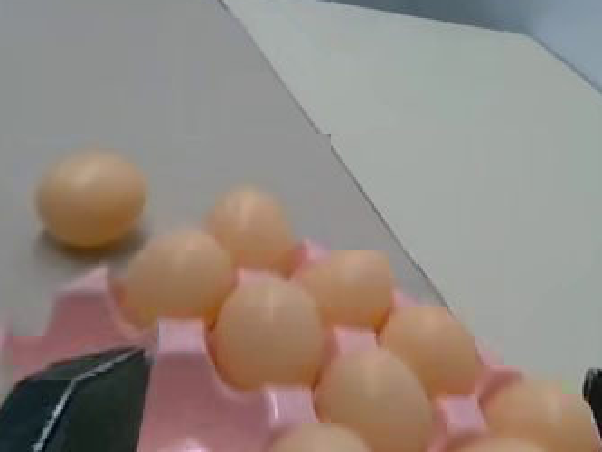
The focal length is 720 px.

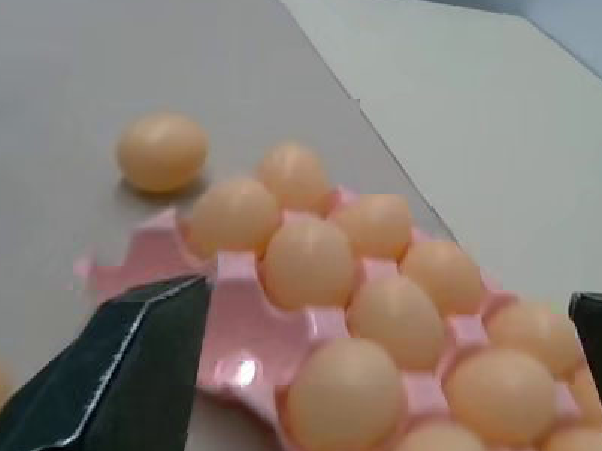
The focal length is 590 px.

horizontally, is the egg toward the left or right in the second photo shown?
left

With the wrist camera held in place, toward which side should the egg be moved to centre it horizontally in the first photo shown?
right

